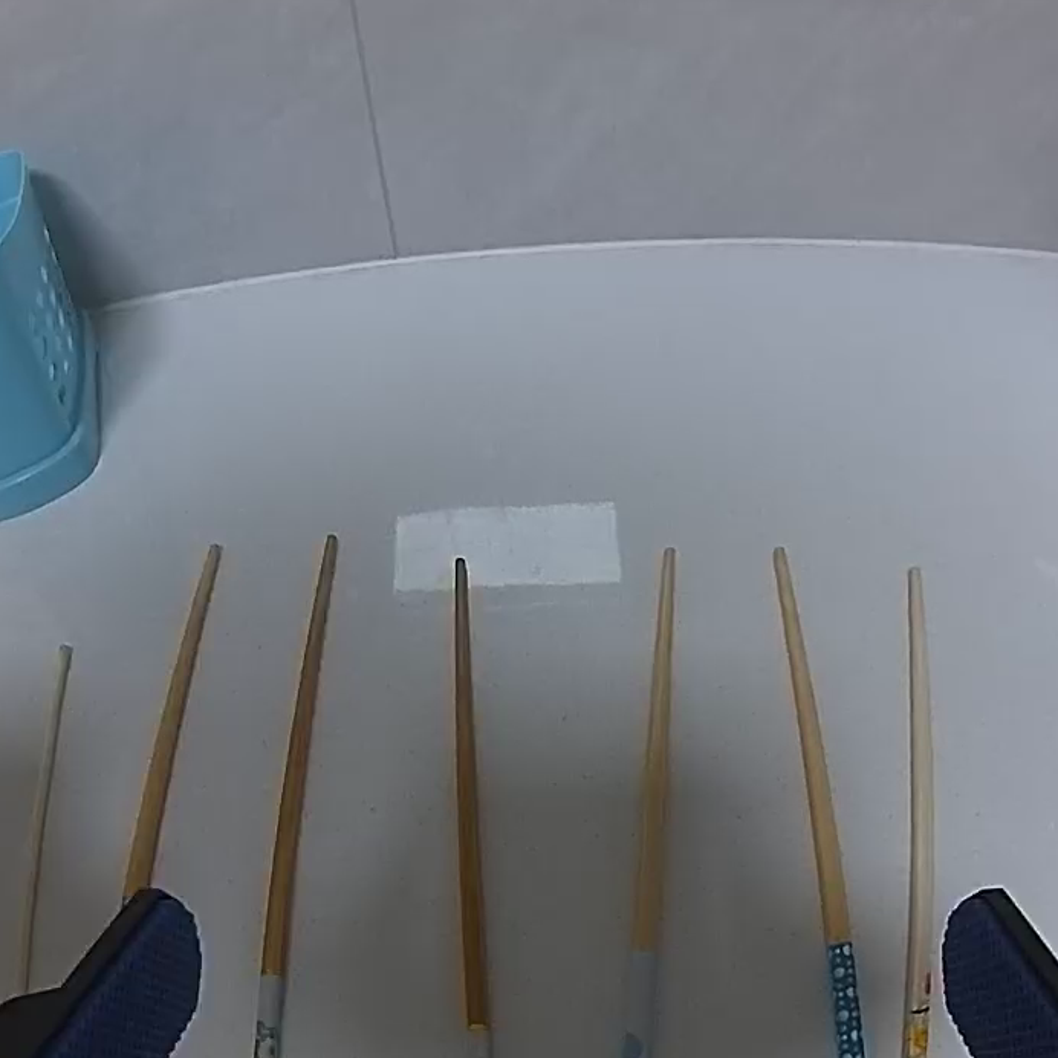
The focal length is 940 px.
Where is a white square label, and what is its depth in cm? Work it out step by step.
Pixel: (505, 537)
Opposite edges: (393, 554), (618, 542)
Apparent size = √((618 - 393)² + (554 - 542)²) = 225 px
Real size ≈ 9.2 cm
Depth = focal length · real size / apparent size = 940 · 9.2 / 225 = 38.4 cm
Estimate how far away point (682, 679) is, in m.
0.35
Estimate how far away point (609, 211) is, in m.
0.49
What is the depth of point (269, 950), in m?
0.29
